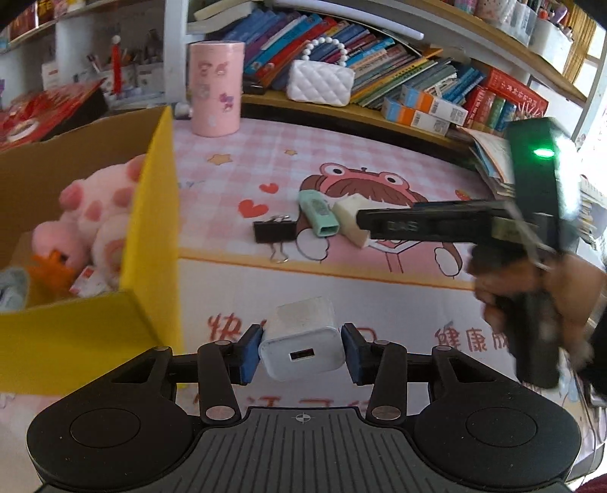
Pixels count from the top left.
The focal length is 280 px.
Relative to the pink plush at (x=87, y=220), the black binder clip at (x=274, y=231) is further back by 0.117 m.
The depth of the white USB charger at (x=304, y=333) is 0.122 m.
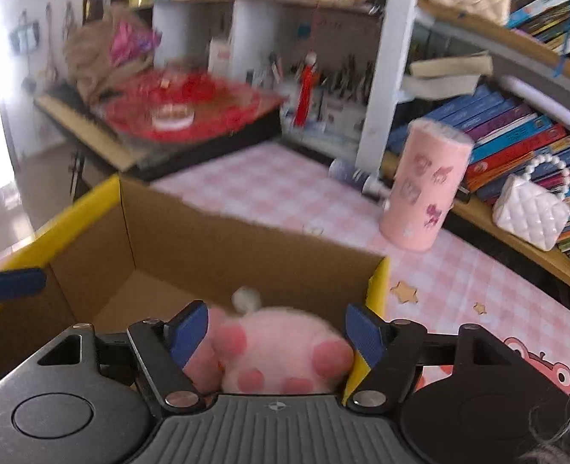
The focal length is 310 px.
Relative to the pink cylinder at (x=425, y=186), the bottle at (x=351, y=176) is further back by 0.162 m.
The depth of the spotted pink plush at (x=282, y=348) is 0.182 m.
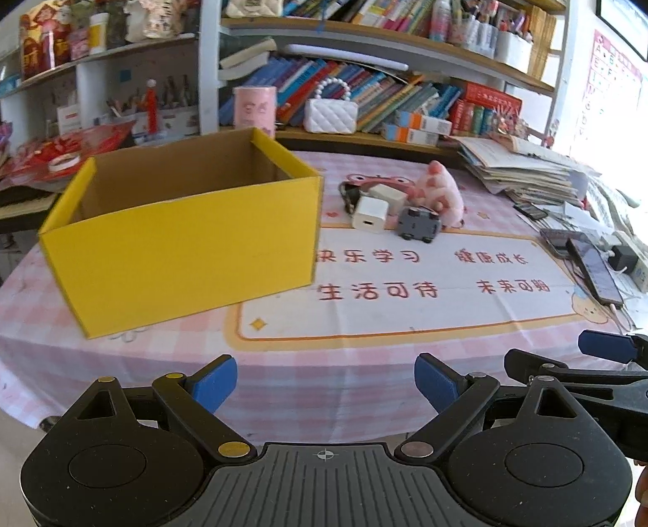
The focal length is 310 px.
Relative to the open yellow cardboard box at (x=188, y=245), the charger at (x=369, y=214) is further back by 0.187 m.
The depth of the spot at pixel (x=540, y=158) is 0.593 m.
